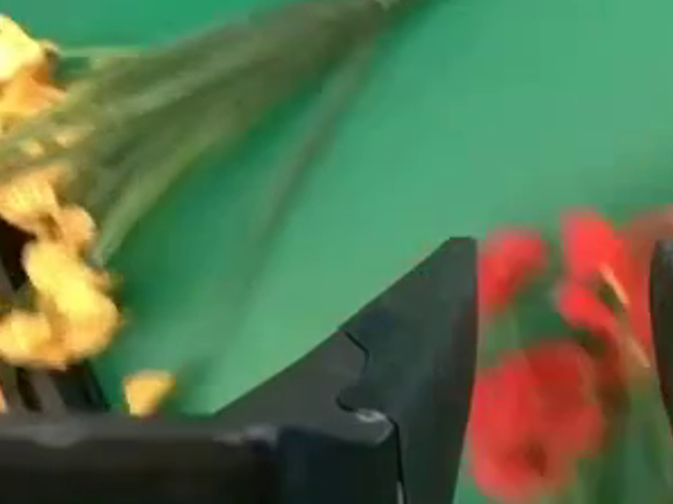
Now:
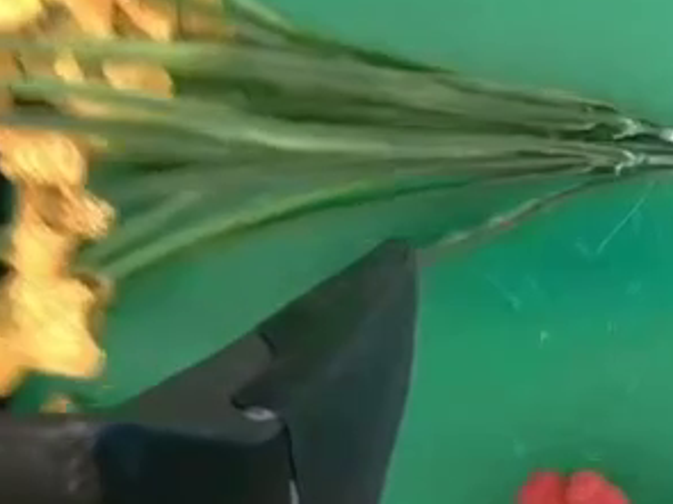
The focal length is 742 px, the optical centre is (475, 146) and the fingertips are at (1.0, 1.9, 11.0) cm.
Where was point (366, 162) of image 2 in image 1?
[225, 90]
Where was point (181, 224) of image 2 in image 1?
[137, 202]
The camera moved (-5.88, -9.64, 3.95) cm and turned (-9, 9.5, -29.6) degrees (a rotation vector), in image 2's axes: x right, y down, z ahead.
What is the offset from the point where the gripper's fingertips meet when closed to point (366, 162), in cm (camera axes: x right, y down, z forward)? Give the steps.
Same point in image 1: (225, 90)
Lens distortion: small
With the camera's turn undone = (225, 90) rotated by (9, -9.5, 29.6) degrees = (171, -197)
Disparity in y = -197 - 162 = -359 px
Pixels from centre = -197 - 146 = -343 px
Depth = (focal length · move down - pixels from centre · move ahead) / disparity = (742 · (-9.64) - (-343) · 3.95) / (-359) = (-7152.88 - (-1354.85)) / (-359) = -5798.03 / (-359) = 16.2 cm
Right of the camera = (x - centre x) · depth / focal length = (366 - 475) · 16.2 / 742 = -2.4 cm
Down from the camera = (y - centre y) · depth / focal length = (162 - 146) · 16.2 / 742 = 0.3 cm
From the fingertips = (right, down, depth) - fingertips = (-2.4, 0.3, 16.2) - (1.0, 1.9, 11.0) = (-3.4, -1.6, 5.2) cm
Would closing now pinch that exact spot? no
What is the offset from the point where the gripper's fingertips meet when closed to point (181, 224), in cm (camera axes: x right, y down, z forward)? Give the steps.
Same point in image 1: (137, 202)
Lens distortion: small
With the camera's turn undone = (137, 202) rotated by (9, -9.5, 29.6) degrees = (22, -139)
Disparity in y = -139 - 224 = -363 px
Pixels from centre = -139 - 146 = -285 px
Depth = (focal length · move down - pixels from centre · move ahead) / disparity = (742 · (-9.64) - (-285) · 3.95) / (-363) = (-7152.88 - (-1125.75)) / (-363) = -6027.13 / (-363) = 16.6 cm
Right of the camera = (x - centre x) · depth / focal length = (181 - 475) · 16.6 / 742 = -6.6 cm
Down from the camera = (y - centre y) · depth / focal length = (224 - 146) · 16.6 / 742 = 1.7 cm
From the fingertips = (right, down, depth) - fingertips = (-6.6, 1.7, 16.6) - (1.0, 1.9, 11.0) = (-7.6, -0.2, 5.6) cm
Would closing now pinch that exact spot? no
